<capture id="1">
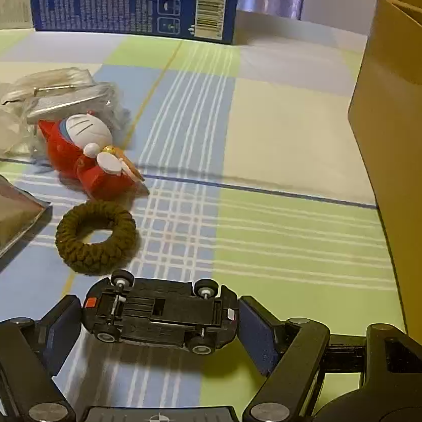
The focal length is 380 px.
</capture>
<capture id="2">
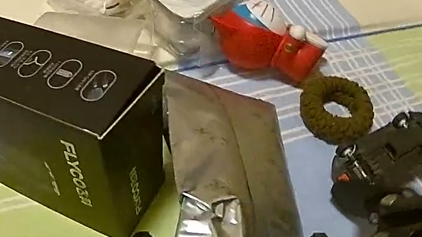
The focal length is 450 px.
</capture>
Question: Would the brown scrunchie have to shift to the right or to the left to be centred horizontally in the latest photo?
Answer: Left

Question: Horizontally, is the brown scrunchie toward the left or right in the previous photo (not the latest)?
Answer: Left

